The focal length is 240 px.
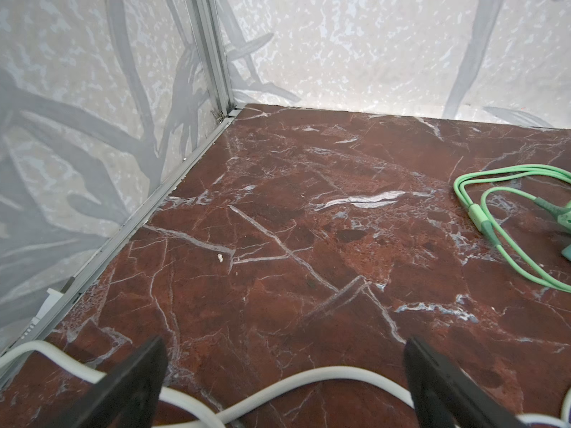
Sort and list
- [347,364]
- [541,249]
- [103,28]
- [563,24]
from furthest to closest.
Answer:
[563,24], [103,28], [541,249], [347,364]

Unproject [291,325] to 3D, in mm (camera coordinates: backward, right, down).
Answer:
(-177, 4, 76)

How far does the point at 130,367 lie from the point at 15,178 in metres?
0.250

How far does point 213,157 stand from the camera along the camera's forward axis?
1.066 feet

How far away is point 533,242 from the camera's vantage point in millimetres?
210

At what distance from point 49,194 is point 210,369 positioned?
23.3 cm

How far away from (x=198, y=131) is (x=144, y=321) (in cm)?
33.5

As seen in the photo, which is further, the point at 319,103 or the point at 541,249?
the point at 319,103

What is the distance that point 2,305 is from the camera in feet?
0.717

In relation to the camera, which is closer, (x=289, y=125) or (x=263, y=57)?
(x=289, y=125)

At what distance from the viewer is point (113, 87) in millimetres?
282

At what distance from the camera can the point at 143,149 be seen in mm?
335

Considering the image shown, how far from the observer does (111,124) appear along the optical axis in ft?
0.944

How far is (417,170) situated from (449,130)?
0.106 meters

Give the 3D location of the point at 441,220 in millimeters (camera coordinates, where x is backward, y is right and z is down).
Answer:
(-231, 150, 6)

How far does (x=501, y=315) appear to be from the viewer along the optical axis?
0.172m

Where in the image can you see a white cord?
(314, 373)

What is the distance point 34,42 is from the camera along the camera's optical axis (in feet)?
0.692
